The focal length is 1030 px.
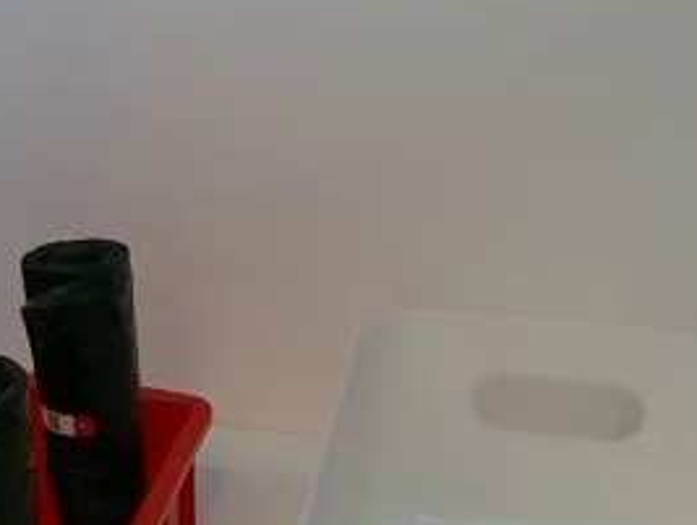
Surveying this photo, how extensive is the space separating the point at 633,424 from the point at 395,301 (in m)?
0.14

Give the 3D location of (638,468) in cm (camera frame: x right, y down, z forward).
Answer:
(13.6, 9.9, 51.6)

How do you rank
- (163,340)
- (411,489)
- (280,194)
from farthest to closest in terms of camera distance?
1. (163,340)
2. (280,194)
3. (411,489)

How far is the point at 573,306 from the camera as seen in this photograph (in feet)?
1.86

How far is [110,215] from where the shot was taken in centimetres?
58.8

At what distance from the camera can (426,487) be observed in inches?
20.90

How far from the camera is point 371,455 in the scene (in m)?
0.51

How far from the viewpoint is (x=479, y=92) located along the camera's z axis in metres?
0.53

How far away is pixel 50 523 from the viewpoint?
0.51 meters

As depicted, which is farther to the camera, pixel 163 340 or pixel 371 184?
pixel 163 340

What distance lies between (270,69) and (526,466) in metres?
0.24

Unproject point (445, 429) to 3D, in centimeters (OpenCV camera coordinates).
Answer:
(4.6, 8.3, 52.2)

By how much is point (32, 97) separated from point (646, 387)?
0.36 m

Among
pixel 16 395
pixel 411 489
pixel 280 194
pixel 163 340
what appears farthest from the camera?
pixel 163 340

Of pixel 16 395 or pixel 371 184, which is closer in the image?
pixel 16 395

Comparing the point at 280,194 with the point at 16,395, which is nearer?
the point at 16,395

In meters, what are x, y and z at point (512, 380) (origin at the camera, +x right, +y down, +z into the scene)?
(0.077, 0.057, 0.513)

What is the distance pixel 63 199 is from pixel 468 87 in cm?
23.8

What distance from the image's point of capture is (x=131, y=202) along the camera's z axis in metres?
0.58

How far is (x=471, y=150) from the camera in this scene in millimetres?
543

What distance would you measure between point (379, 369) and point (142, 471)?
12.4 centimetres

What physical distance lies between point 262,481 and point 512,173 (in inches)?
8.45

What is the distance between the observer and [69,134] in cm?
57.2
